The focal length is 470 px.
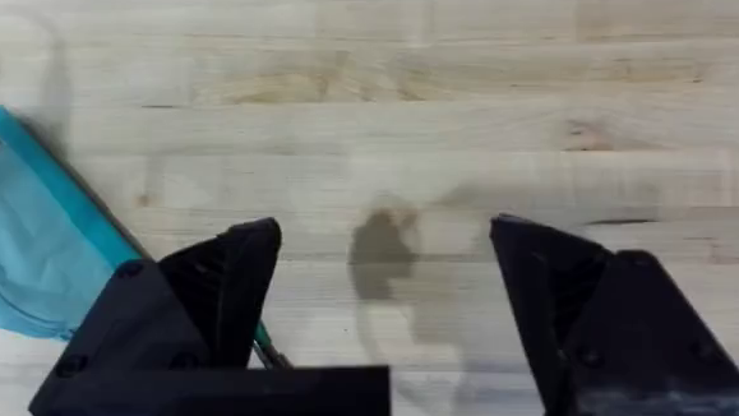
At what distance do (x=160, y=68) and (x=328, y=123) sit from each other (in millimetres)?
163

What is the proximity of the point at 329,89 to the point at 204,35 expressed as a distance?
0.126 meters

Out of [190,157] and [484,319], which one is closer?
[484,319]

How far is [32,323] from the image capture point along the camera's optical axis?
1.063 ft

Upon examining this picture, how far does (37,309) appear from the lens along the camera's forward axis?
1.077 ft

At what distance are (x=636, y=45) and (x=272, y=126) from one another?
0.311 metres

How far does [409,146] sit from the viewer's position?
15.39 inches

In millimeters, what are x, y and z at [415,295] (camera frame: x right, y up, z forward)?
(38, -72, 384)

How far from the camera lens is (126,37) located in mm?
426

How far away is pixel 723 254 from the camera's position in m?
0.358

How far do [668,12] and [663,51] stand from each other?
34mm

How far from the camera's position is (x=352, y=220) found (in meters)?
0.393

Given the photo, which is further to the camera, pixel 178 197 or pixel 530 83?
pixel 178 197

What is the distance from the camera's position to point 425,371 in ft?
1.247

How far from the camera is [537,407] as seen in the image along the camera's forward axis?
1.206 feet

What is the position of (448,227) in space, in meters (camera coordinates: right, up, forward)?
(0.065, -0.016, 0.384)

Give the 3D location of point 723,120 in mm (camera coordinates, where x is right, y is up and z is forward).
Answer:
(282, 70, 363)

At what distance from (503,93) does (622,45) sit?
104 mm

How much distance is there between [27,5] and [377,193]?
1.229ft

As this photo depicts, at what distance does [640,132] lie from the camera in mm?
370
